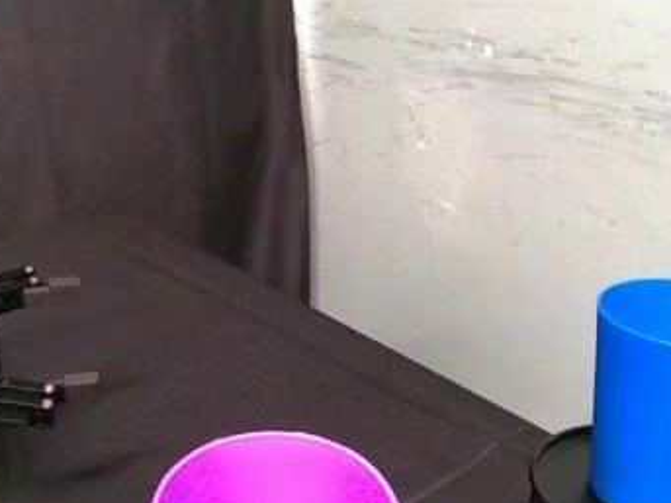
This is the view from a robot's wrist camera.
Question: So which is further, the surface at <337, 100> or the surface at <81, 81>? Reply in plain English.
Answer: The surface at <337, 100>, it's more distant.

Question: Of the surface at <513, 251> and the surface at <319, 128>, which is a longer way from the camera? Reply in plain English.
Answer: Farther: the surface at <319, 128>

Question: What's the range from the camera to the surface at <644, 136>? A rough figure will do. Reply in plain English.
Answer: The camera is 718 mm from the surface at <644, 136>.

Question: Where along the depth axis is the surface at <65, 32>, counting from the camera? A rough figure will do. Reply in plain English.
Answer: 817 mm.

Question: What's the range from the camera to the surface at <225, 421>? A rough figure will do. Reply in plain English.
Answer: About 524 mm.

